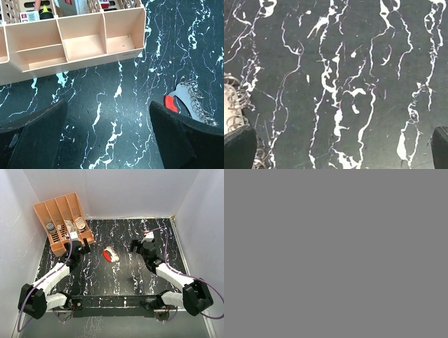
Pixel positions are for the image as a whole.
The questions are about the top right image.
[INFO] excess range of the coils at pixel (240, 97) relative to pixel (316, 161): 5.4cm
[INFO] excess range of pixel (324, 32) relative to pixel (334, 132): 5.8cm
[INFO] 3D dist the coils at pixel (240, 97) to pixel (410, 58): 20.1cm
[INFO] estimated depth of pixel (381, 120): 31.0cm
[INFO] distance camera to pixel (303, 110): 33.6cm
